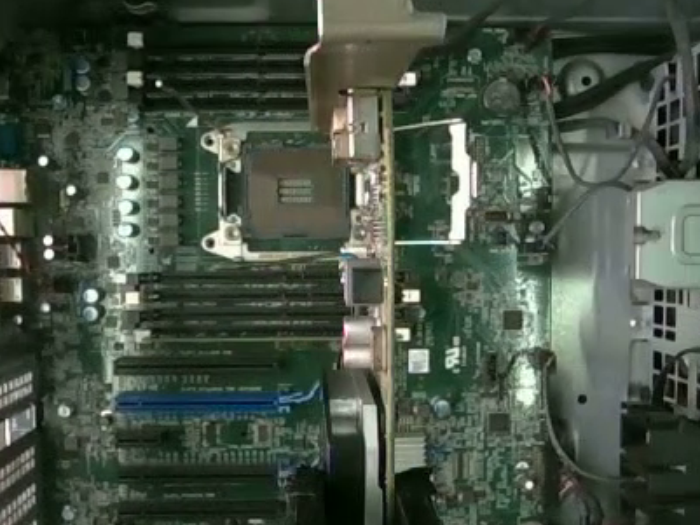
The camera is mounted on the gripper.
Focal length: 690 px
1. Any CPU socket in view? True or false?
True.
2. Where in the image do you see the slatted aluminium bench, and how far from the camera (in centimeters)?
I don't see any slatted aluminium bench in this image.
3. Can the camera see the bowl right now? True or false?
False.
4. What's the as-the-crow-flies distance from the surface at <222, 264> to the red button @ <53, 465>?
No red button in view, so I can't say.
